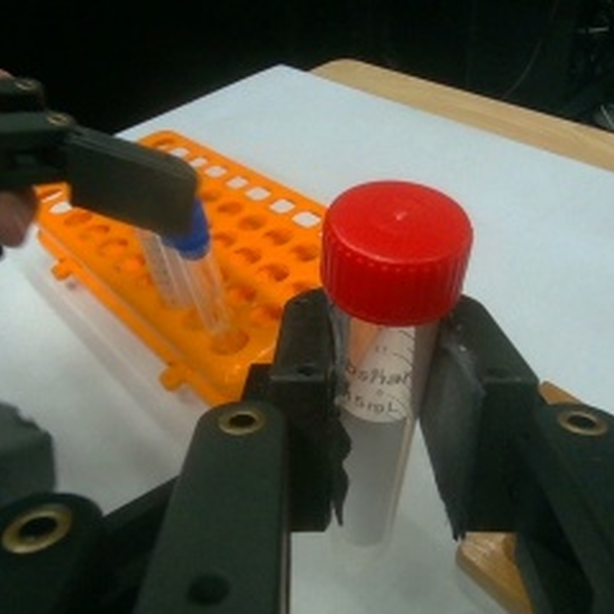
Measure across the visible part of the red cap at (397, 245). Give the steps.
Physical size ≈ 1.7 cm
Opposite edges: (397, 182), (397, 326)
Size in the image = 326 - 182 = 144 px
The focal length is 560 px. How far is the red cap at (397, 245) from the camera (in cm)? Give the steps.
Depth = focal length × physical size / size in the image = 560 × 1.7 / 144 = 6.6 cm
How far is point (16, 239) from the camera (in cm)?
16.7
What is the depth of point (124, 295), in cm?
28.5
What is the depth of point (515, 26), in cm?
139.6
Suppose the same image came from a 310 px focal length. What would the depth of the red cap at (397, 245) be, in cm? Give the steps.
Depth = focal length × physical size / size in the image = 310 × 1.7 / 144 = 3.7 cm
